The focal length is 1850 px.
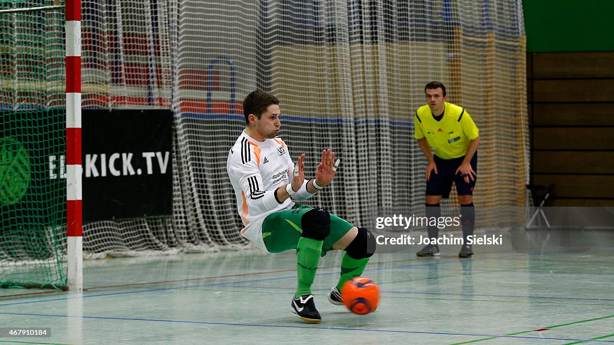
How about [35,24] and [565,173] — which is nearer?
[35,24]

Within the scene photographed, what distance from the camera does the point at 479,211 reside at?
29141mm

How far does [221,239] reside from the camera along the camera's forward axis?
22172mm

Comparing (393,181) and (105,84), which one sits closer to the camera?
(105,84)

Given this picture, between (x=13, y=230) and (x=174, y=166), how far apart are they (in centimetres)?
365

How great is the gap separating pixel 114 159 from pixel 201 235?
2.57 metres

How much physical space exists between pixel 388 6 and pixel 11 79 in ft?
30.8

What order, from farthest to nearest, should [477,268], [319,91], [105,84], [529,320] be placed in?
[319,91] → [105,84] → [477,268] → [529,320]

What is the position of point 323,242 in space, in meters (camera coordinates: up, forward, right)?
(-0.41, 10.77, 0.10)

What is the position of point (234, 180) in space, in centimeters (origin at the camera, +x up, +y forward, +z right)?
(-5, 1056, -41)

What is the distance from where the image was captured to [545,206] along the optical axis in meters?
31.2

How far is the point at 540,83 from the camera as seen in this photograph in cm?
3180

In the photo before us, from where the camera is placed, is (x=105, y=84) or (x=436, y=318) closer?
(x=436, y=318)

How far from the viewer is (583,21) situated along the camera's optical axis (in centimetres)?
3134

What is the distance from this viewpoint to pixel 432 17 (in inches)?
1092

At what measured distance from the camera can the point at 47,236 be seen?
56.5 ft

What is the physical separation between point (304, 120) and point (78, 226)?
11.4 m

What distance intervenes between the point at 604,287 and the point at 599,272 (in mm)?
2463

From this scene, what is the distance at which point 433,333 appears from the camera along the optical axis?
29.8 feet

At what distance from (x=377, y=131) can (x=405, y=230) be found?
1.60 metres

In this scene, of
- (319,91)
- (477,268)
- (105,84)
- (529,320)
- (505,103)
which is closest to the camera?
(529,320)

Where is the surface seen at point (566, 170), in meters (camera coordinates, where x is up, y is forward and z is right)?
(0.04, 31.59, 4.44)

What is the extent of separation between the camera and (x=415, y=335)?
355 inches
